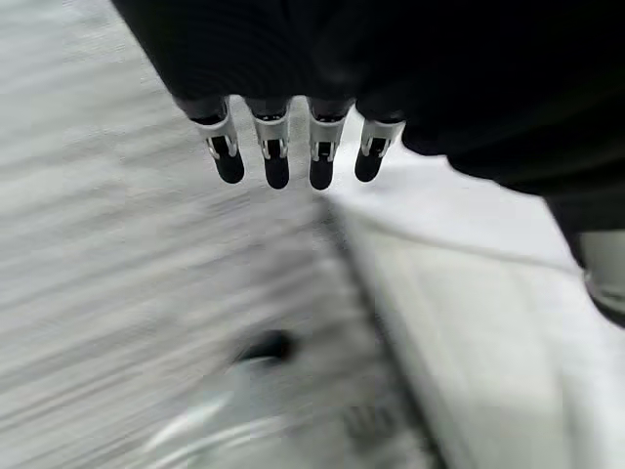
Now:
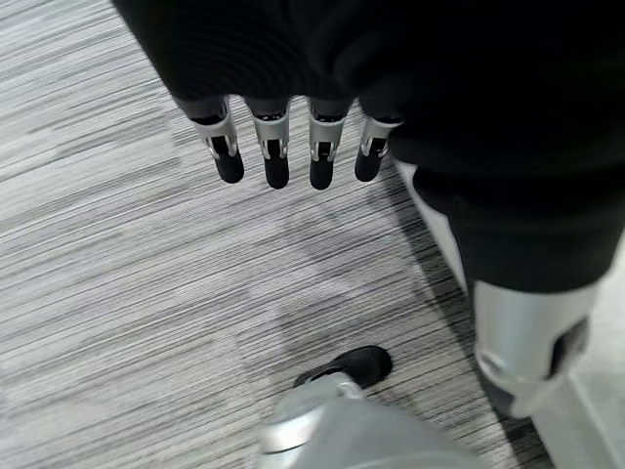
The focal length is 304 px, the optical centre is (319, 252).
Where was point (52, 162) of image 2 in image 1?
out of view
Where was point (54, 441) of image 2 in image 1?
out of view
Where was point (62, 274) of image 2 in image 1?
out of view
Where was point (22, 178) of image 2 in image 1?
out of view
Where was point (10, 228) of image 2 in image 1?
out of view
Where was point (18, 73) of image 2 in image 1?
out of view
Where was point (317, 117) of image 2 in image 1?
on the gripper
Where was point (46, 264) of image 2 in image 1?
out of view
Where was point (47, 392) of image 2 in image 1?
out of view
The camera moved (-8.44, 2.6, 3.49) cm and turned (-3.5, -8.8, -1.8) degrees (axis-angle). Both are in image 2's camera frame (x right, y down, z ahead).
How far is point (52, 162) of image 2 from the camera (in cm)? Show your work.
Match in image 1: out of view, so can't triangulate
Depth ~ 66.6 cm
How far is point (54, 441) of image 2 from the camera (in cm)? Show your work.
Match in image 1: out of view, so can't triangulate
Depth ~ 52.3 cm
